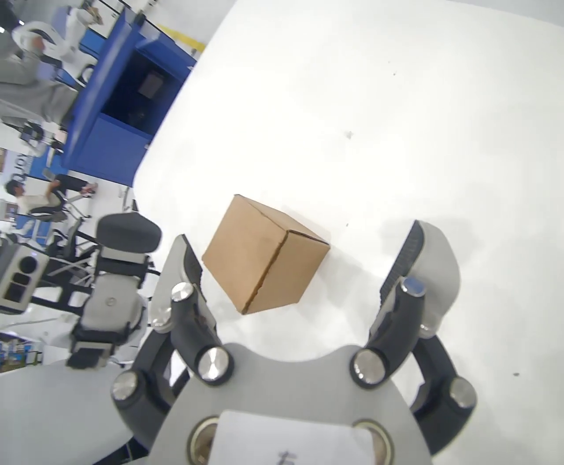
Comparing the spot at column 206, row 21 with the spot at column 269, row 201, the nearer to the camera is the spot at column 269, row 201.
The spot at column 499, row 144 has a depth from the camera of 166 millimeters.
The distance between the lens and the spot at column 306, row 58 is 304 millimeters.
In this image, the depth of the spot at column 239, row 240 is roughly 188 millimeters.
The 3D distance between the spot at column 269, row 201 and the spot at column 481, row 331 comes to 241 millimeters.
